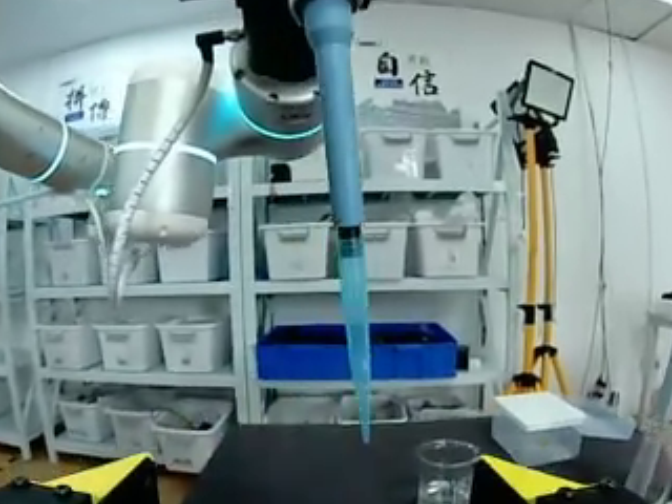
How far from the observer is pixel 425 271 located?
5.985ft

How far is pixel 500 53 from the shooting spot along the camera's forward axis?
2.42m

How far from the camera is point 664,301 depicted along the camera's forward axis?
1940mm

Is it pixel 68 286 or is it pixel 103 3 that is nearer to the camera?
pixel 68 286

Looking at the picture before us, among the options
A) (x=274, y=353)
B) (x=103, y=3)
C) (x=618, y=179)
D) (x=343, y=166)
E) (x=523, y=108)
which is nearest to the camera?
(x=343, y=166)

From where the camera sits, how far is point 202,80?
32.2 centimetres

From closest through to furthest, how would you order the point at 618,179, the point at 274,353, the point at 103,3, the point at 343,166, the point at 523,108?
1. the point at 343,166
2. the point at 523,108
3. the point at 274,353
4. the point at 103,3
5. the point at 618,179

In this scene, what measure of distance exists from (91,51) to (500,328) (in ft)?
10.30

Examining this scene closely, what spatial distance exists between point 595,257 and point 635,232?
15.40 inches

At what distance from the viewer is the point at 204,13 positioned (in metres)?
2.44

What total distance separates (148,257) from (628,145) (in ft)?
9.66

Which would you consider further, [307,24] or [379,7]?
[379,7]

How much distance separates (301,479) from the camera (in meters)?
0.52

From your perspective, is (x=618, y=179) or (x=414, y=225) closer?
(x=414, y=225)

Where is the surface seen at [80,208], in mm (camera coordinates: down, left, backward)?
(-243, 1239, -1910)

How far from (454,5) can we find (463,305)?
186.1cm

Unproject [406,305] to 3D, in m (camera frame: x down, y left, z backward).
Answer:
(0.286, -0.383, -2.380)

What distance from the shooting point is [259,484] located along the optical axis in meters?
0.50

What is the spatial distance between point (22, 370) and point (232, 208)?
5.479 ft

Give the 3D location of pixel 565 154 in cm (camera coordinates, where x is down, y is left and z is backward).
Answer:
(-62.4, -138.7, -239.1)

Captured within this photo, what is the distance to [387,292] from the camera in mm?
2384

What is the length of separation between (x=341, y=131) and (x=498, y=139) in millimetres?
1941

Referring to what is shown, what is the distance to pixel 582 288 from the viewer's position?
2364 mm
